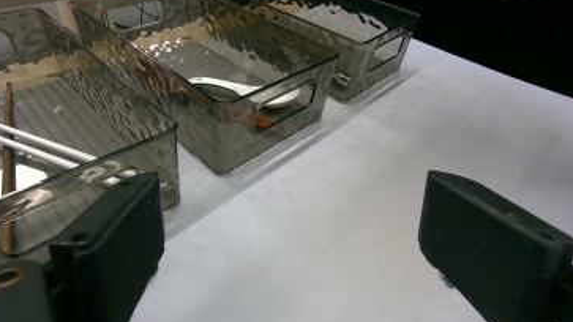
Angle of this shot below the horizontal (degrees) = 41
